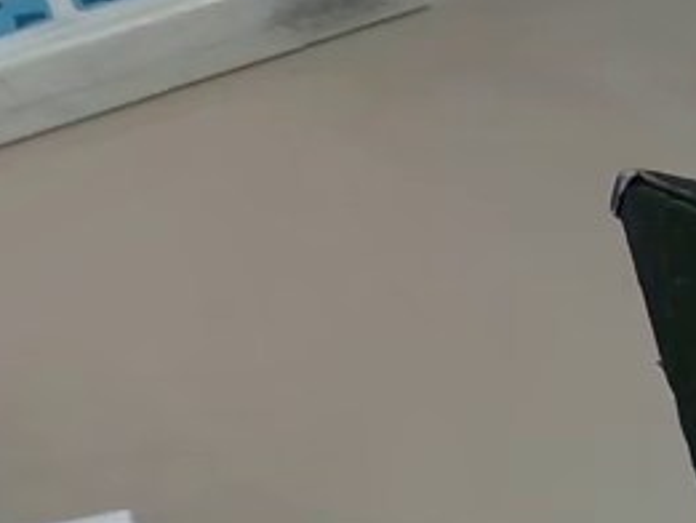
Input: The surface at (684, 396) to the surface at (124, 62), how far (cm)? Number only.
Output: 26.4
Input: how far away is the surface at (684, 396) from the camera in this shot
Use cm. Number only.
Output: 9.9
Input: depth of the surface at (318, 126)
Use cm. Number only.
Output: 33.7
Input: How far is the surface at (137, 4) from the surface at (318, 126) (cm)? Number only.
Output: 7.0
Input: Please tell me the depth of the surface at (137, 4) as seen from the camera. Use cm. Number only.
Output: 32.4
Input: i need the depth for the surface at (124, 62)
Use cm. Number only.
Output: 33.1
